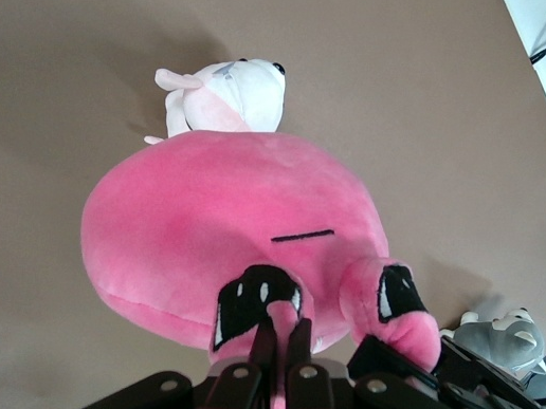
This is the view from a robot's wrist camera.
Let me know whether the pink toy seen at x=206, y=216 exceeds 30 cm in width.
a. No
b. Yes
a
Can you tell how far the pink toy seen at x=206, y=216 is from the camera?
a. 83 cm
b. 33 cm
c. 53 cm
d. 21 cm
d
